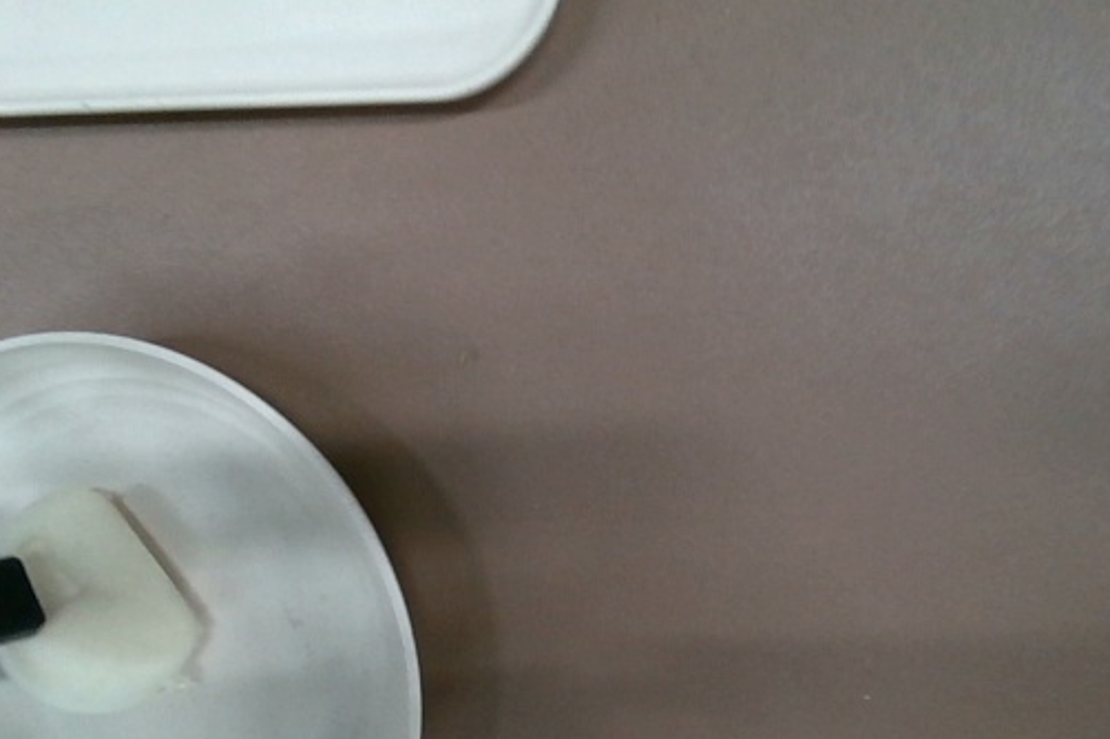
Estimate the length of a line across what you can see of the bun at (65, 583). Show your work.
Real span ≈ 6.8 cm
Endpoints: (21, 516), (143, 698)
Span in pixels = √((143 − 21)² + (698 − 516)²) = 219 px
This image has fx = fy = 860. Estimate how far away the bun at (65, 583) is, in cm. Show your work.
Distance from the camera = focal length × real span ÷ span in pixels = 860 × 6.8 ÷ 219 = 26.7 cm
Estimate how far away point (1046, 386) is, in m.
0.210
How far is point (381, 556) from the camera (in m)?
0.229
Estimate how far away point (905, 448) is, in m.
0.219
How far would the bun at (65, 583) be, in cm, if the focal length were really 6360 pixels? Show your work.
Distance from the camera = focal length × real span ÷ span in pixels = 6360 × 6.8 ÷ 219 = 197.5 cm
